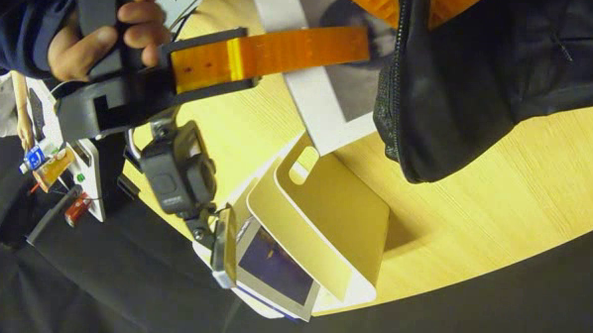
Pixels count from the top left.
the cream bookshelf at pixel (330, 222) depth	442 millimeters
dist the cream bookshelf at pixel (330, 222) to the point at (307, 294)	160 millimeters
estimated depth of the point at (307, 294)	488 millimeters
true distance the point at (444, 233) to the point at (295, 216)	293 millimeters
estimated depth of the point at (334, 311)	857 millimeters
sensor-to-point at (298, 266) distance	510 millimeters
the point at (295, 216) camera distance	515 millimeters
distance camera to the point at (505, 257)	532 millimeters
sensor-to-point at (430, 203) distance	522 millimeters
